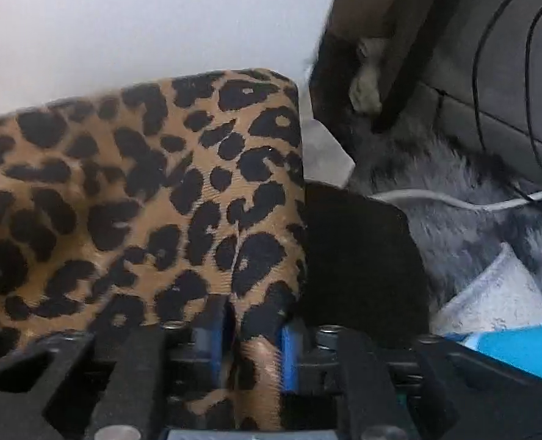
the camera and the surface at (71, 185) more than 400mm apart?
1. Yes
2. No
2
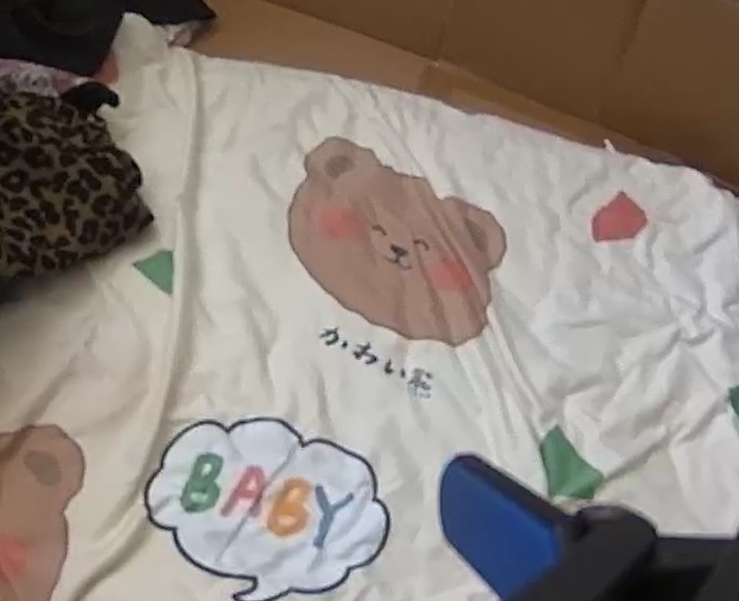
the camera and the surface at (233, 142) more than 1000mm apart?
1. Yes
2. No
2
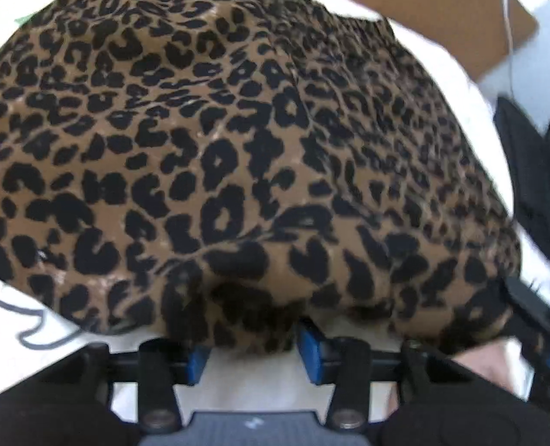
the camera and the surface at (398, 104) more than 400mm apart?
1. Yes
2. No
2
